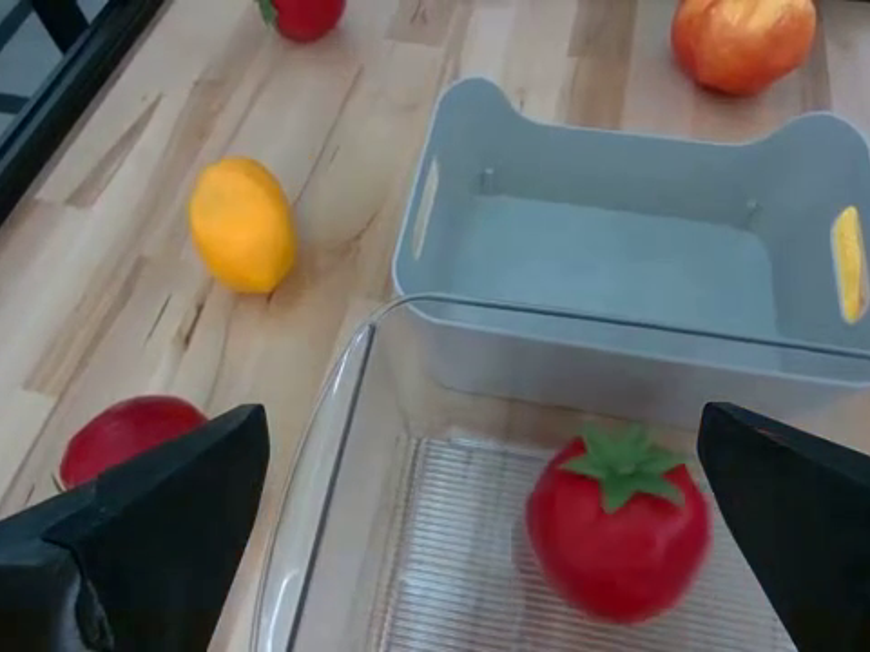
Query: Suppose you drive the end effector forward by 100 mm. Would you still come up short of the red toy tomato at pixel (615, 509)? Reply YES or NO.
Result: NO
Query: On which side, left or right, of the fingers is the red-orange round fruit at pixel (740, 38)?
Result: Right
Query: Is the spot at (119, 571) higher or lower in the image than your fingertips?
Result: Lower
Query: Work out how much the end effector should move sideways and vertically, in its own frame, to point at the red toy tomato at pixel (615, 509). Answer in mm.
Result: 54 mm right; 71 mm down
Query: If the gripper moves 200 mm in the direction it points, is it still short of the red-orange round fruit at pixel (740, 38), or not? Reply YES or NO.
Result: YES
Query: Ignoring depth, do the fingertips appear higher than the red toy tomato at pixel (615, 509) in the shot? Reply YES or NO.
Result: YES
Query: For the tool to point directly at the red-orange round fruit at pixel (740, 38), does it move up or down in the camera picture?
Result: Up
